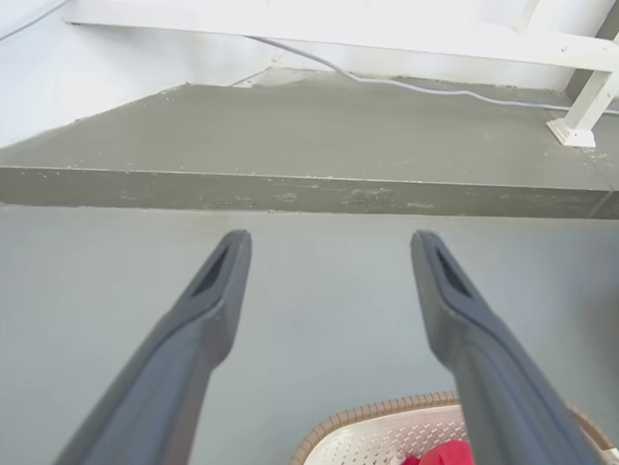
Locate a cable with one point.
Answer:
(415, 88)

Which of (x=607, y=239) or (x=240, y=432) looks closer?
(x=240, y=432)

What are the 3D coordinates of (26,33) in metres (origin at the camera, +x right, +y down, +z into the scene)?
(-0.361, -0.253, 0.498)

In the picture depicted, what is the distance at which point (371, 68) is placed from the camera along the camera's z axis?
829mm

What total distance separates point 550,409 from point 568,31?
3.417 ft

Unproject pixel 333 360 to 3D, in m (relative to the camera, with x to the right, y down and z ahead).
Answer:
(0.030, 0.157, 0.500)

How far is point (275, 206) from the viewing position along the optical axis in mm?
636

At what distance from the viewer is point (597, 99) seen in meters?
0.680

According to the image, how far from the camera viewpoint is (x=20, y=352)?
0.465 metres

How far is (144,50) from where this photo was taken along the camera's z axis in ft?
2.097

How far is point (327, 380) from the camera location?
1.585 ft

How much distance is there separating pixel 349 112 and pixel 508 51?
0.892ft

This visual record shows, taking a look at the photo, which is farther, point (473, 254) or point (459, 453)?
point (473, 254)

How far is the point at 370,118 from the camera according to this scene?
2.380ft

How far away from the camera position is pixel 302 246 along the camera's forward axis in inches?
23.88

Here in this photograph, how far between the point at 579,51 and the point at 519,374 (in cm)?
73.3

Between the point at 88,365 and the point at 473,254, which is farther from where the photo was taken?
the point at 473,254

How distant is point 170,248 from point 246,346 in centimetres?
18.7

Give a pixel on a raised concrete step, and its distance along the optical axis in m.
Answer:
(301,193), 0.622 m
